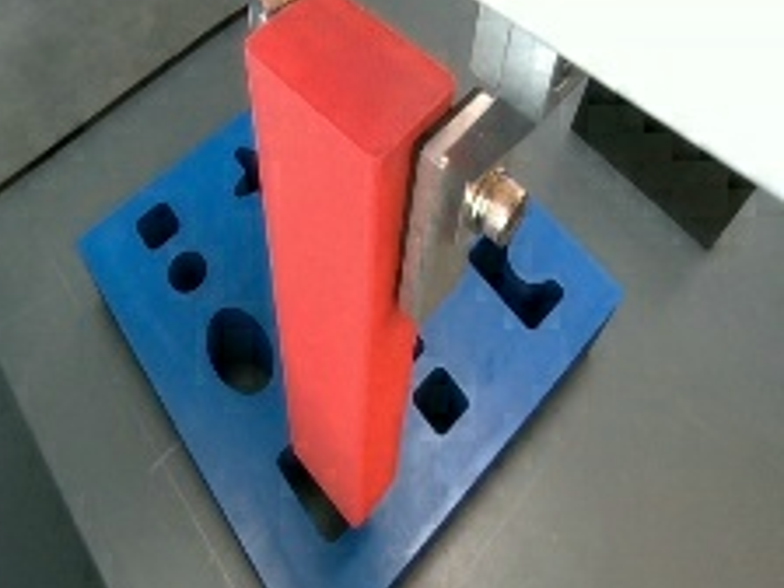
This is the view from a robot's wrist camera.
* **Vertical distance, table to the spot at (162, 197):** 50 mm
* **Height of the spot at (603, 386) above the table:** 0 mm
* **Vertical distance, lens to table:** 311 mm
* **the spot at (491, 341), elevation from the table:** 50 mm
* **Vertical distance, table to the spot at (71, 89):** 20 mm
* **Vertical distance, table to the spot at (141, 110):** 0 mm
